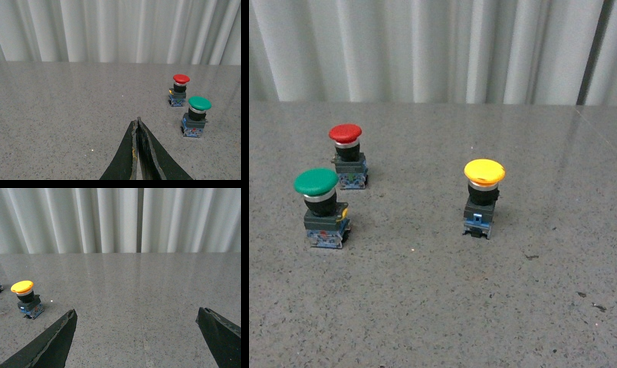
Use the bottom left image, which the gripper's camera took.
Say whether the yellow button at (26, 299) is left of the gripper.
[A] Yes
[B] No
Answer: [A]
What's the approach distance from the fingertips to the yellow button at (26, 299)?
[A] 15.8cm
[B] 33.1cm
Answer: [A]
